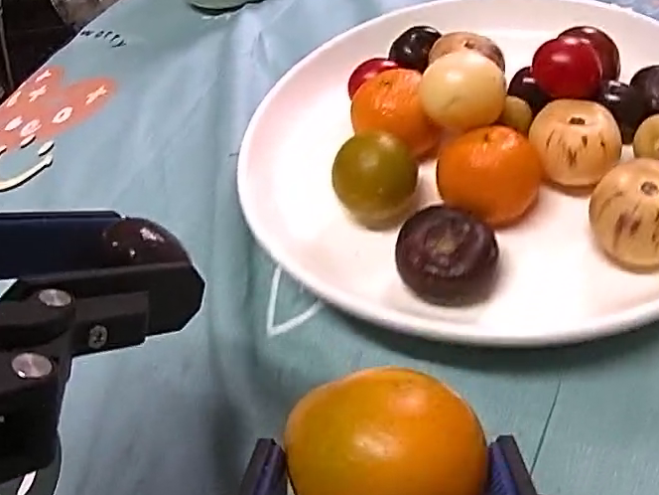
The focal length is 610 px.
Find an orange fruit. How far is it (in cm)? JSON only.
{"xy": [387, 461], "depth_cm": 10.3}
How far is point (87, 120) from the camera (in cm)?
39.9
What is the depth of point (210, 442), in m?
0.231
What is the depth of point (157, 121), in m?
0.378
